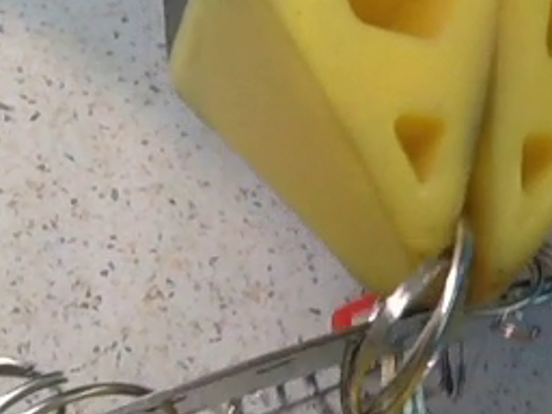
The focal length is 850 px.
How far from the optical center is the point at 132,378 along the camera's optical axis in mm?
280

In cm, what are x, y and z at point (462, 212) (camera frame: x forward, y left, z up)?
(7.9, -1.8, -0.1)

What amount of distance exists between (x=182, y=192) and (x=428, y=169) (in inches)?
9.51

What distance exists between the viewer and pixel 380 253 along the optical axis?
0.083 metres

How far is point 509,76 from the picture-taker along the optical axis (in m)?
0.076

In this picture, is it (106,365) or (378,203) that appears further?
(106,365)

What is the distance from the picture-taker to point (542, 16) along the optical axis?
0.076m

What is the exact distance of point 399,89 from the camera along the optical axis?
7.4 cm

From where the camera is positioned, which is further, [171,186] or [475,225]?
[171,186]

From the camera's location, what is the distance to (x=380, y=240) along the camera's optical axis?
0.081 m

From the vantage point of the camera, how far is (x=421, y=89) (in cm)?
7.4

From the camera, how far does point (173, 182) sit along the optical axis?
31.5cm

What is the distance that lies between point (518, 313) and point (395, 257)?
0.279 meters

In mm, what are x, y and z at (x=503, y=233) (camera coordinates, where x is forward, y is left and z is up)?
(79, -22, -3)

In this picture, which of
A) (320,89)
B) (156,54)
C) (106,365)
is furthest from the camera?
(156,54)

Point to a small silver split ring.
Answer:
[415, 324]

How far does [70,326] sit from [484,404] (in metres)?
0.155

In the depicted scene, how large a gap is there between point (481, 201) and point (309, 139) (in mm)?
17
